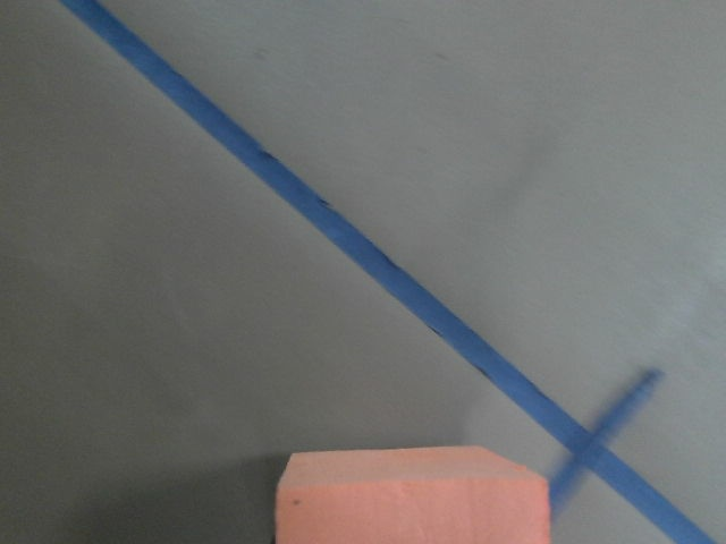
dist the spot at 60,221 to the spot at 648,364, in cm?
roughly 22.4 cm
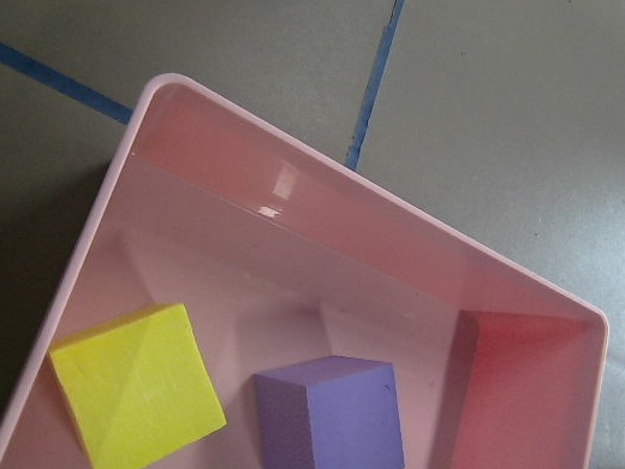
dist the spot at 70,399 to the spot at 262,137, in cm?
roughly 14.2 cm
